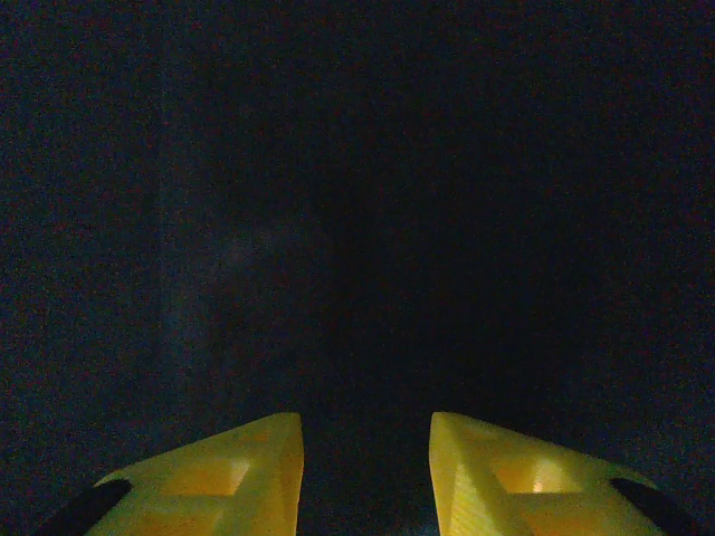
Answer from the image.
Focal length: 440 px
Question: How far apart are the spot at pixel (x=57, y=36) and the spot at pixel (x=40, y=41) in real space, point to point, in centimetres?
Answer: 0.5 cm

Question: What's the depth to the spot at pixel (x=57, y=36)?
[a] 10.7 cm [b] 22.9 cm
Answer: [a] 10.7 cm

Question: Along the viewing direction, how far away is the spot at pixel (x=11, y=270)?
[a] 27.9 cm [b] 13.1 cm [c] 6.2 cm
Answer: [b] 13.1 cm

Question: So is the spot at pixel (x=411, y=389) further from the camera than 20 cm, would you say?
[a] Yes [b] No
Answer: [b] No

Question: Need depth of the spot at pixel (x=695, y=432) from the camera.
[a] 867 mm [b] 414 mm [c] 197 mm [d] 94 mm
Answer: [d] 94 mm

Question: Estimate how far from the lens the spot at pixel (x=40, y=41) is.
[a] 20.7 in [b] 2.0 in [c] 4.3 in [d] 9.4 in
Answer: [c] 4.3 in

